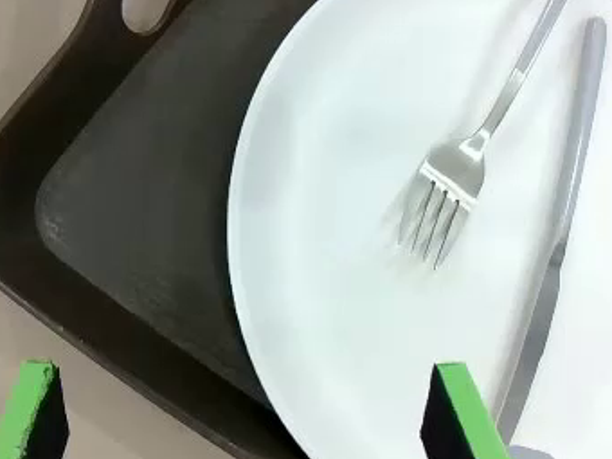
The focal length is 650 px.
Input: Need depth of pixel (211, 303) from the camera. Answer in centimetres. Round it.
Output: 24 centimetres.
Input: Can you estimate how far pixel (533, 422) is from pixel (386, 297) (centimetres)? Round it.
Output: 9 centimetres.
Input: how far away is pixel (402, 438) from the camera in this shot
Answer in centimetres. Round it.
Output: 24 centimetres.
